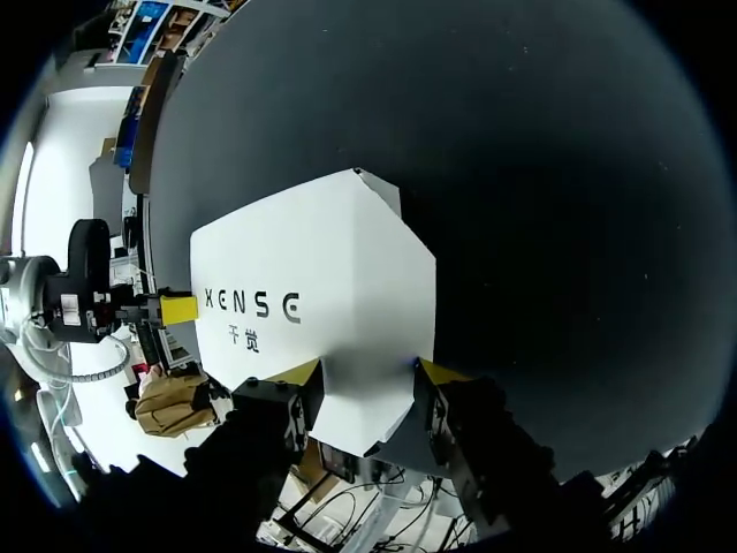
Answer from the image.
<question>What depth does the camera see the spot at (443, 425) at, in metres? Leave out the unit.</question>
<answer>0.071</answer>
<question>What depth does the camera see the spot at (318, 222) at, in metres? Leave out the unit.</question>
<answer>0.109</answer>
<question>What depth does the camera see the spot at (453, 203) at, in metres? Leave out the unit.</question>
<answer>0.114</answer>
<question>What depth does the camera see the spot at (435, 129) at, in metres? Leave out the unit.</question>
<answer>0.110</answer>
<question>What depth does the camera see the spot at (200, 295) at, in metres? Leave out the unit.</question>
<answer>0.184</answer>
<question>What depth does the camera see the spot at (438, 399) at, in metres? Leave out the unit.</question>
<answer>0.080</answer>
